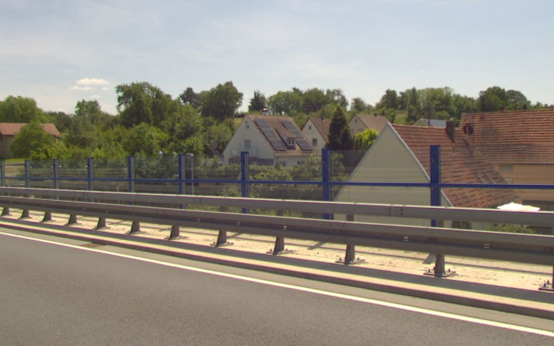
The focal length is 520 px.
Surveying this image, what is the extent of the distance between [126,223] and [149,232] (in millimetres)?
1810

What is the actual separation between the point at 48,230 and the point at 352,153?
56.7m

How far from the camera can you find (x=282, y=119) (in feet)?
236

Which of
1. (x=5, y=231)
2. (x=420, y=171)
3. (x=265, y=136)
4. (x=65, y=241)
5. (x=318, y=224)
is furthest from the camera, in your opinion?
(x=265, y=136)

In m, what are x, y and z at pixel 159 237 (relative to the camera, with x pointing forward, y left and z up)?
(9.95, 2.25, -1.20)

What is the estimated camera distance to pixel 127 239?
9.92 metres

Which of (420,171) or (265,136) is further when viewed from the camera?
(265,136)

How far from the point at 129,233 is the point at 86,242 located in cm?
84

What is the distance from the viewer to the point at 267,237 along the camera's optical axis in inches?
368

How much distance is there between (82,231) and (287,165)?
55116mm

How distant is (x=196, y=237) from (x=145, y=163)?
4488 cm

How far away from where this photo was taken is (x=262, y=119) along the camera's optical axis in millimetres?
68300

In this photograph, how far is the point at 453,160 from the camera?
37988mm

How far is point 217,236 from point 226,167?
47.8 m

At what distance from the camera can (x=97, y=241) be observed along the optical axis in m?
10.3

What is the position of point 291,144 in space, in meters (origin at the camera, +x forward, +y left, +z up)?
(67.43, -1.82, 3.57)

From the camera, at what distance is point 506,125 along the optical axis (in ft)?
181

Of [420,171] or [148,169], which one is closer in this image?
[420,171]

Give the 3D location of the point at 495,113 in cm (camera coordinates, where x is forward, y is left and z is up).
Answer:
(5664, -2371, 626)

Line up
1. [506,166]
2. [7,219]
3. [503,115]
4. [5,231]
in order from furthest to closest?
[503,115], [506,166], [7,219], [5,231]

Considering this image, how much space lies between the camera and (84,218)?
44.9 feet

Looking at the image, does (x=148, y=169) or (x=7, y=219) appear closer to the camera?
(x=7, y=219)

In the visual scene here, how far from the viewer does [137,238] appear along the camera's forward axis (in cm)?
1003
